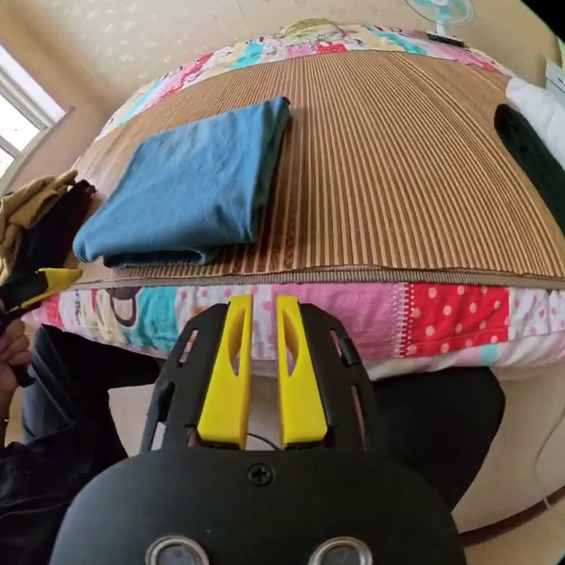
- Not the pixel distance, the real one: how far is point (x=107, y=323) from point (x=344, y=142)? Round it.
- approximately 41 centimeters
- Ranking point (x=307, y=403) and point (x=107, y=323) by distance from the camera, which comes out farther?
- point (x=107, y=323)
- Which is nearer to us in this shot, point (x=406, y=196) or point (x=181, y=169)?
- point (x=406, y=196)
- Can you tell if point (x=235, y=216) is closer to the camera than point (x=344, y=142)? Answer yes or no.
- yes
- What is the distance between the camera and point (x=423, y=192)? Round it.
- approximately 20 centimeters
